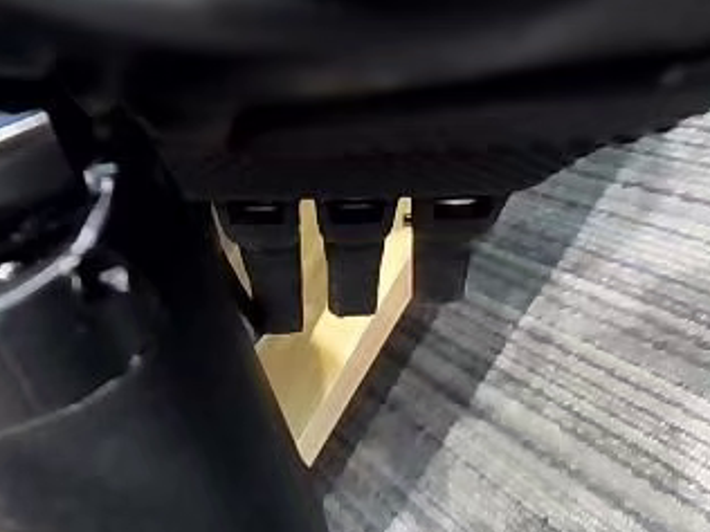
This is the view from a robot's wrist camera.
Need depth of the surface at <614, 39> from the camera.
5.8cm or so.

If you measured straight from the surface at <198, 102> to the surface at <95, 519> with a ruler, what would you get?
Straight line: 3.7cm.

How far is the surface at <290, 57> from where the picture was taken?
It's roughly 5.6cm from the lens.

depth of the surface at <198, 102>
I'd say 6.1cm.

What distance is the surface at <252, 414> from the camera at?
Looks like 6.1cm.

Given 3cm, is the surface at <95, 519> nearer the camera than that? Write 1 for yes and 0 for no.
0

